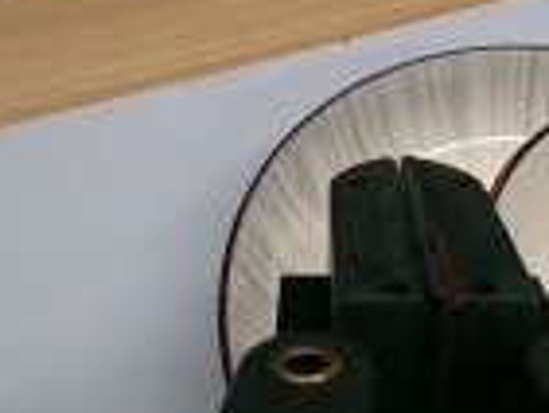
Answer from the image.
Q: Is distance camera to the spot at (461, 200) smaller than 170 mm?
A. Yes
B. No
A: A
Q: How far away does the spot at (364, 329) sit from the point where this was shot?
A. 420 mm
B. 80 mm
C. 140 mm
D. 242 mm
A: B
Q: what depth is the spot at (367, 294) at
A. 81 mm
B. 122 mm
A: A
